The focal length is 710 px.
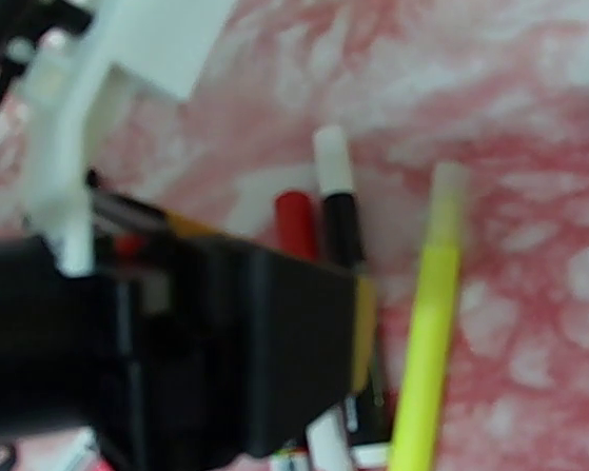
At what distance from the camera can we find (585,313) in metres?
0.251

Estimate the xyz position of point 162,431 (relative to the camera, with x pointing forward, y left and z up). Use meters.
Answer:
(0.163, 0.032, -0.047)

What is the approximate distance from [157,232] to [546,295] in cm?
15.7

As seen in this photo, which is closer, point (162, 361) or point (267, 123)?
point (162, 361)

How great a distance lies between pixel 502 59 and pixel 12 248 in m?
0.218

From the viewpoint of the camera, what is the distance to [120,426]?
167mm

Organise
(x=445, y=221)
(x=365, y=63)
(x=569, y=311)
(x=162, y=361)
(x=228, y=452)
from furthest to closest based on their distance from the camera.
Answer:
(x=365, y=63)
(x=445, y=221)
(x=569, y=311)
(x=228, y=452)
(x=162, y=361)

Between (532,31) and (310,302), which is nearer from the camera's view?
(310,302)

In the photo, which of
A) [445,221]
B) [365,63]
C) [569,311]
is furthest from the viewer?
[365,63]

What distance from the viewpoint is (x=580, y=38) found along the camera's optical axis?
27.9 centimetres

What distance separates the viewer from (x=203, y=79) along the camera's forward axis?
0.366m

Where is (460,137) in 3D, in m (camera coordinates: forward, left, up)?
(0.293, -0.070, 0.042)

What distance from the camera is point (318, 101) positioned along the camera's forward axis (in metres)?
0.330

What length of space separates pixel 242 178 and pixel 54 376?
0.185 meters

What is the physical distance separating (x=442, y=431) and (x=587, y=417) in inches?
2.25

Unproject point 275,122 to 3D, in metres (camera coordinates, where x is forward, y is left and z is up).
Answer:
(0.337, 0.009, 0.054)

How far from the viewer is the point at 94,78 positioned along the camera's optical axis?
16.7cm

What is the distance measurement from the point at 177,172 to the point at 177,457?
209mm

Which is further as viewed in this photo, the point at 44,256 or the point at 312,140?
the point at 312,140

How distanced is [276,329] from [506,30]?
0.190m

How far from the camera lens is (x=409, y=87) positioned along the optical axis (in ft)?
1.016

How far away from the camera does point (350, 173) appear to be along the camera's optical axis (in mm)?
302

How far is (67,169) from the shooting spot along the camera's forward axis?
0.167 metres
